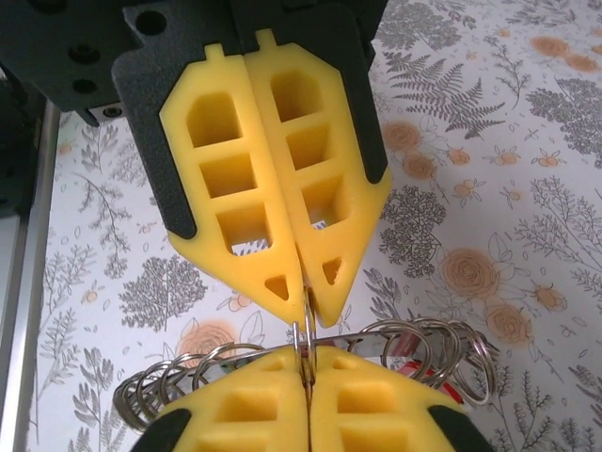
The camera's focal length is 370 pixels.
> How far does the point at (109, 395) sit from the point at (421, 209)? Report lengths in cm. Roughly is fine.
~26 cm
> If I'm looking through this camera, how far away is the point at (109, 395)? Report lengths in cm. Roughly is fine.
~23 cm
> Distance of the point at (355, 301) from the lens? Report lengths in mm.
~260 mm
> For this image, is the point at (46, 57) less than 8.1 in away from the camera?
yes
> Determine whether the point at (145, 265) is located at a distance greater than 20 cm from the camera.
yes
